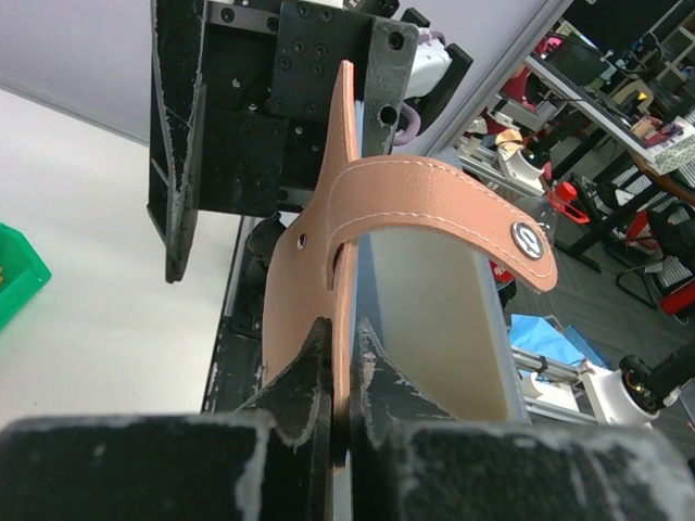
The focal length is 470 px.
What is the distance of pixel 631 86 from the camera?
399.0 cm

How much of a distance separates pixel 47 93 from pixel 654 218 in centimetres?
400.9

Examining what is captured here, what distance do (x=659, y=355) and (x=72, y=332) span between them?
362.6 centimetres

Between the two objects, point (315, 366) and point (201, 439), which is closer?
point (201, 439)

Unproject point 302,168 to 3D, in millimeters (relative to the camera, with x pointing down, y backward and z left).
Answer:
(-47, -242, 23)

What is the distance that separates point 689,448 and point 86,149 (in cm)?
336.2

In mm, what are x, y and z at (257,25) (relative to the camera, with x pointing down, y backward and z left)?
(-104, -208, 40)

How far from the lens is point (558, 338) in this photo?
7.121 feet

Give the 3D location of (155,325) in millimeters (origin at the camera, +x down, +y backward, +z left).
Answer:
(85, -617, 252)

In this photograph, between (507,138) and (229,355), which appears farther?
(507,138)

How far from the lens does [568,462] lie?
1.25 inches

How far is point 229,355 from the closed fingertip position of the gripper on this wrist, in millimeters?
530

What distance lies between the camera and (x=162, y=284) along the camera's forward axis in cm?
65.9

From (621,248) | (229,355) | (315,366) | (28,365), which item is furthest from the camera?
(621,248)

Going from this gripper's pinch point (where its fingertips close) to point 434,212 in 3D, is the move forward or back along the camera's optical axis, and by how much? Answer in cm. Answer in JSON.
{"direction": "back", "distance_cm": 5.2}

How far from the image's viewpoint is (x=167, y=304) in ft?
2.111

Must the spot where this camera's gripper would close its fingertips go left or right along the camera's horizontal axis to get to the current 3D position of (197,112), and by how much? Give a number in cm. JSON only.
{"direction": "left", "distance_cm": 5.8}

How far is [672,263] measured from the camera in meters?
3.841

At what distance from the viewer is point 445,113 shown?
0.862 metres

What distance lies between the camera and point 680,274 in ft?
12.396

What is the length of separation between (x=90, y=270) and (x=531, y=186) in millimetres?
1280

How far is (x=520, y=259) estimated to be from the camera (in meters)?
0.101

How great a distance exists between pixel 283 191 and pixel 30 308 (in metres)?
0.466

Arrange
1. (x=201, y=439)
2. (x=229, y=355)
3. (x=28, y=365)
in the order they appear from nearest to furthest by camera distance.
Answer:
(x=201, y=439) → (x=28, y=365) → (x=229, y=355)

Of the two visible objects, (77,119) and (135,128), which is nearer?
(77,119)

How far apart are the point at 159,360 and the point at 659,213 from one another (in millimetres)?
4083

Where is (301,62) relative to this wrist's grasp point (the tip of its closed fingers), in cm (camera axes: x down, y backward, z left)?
(-10.8, -6.2, 1.9)
